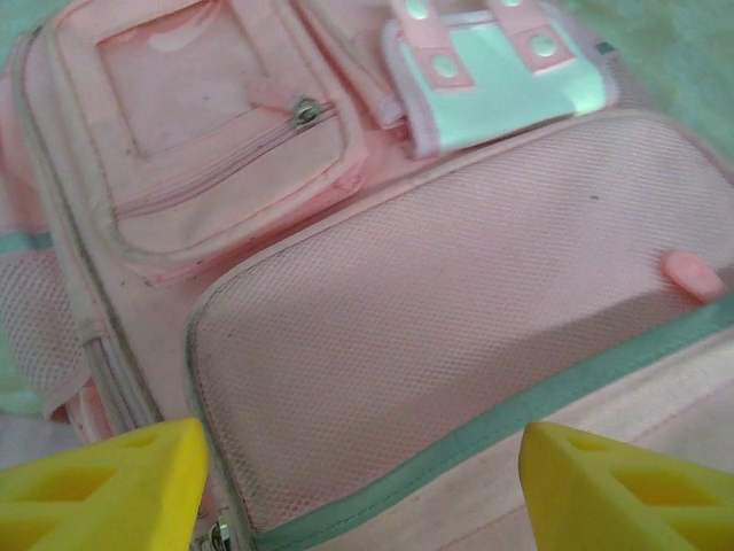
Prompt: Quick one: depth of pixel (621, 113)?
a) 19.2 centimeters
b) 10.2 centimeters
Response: a)

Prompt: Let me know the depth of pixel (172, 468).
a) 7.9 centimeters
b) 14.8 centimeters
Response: a)

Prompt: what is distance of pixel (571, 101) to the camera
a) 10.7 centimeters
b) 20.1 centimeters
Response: b)

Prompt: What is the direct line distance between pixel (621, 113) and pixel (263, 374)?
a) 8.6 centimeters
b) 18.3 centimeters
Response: b)

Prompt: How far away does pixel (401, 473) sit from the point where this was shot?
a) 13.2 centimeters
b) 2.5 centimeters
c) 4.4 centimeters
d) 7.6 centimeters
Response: a)

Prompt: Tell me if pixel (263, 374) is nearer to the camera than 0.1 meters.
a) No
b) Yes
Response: a)

